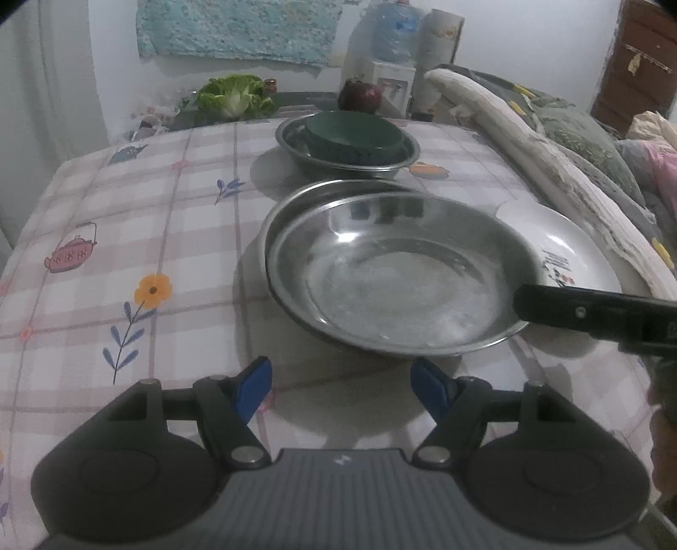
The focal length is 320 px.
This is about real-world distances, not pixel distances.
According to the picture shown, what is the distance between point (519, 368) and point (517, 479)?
20.7 centimetres

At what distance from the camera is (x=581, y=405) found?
198 millimetres

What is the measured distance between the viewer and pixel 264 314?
0.745 ft

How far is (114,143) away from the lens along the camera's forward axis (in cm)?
121.4

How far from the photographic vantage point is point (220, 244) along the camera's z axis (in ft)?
0.88

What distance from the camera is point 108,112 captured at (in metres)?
1.09

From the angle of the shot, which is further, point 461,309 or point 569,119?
point 569,119

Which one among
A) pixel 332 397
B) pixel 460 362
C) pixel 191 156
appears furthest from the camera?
pixel 191 156

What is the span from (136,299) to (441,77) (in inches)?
33.48

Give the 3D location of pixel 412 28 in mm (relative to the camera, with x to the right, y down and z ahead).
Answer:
(421, -1503, 1328)

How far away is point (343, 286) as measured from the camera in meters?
0.21

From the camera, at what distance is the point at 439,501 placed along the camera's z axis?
0.04 meters

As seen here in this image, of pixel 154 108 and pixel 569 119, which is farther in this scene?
pixel 154 108

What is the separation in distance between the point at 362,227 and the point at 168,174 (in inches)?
10.58

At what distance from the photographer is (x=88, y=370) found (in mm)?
174

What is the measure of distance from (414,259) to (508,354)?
0.11 m

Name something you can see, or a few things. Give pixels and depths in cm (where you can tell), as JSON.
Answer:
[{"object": "water bottle", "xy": [395, 31]}, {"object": "leafy green cabbage", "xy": [235, 97], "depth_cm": 52.3}, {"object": "pale blue towel", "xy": [237, 30], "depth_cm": 132.5}, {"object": "dark red onion", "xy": [360, 95], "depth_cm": 57.0}, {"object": "checked tablecloth", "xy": [127, 237], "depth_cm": 26.2}]

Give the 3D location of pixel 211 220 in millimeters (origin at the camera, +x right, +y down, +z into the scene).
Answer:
(-126, -66, 288)
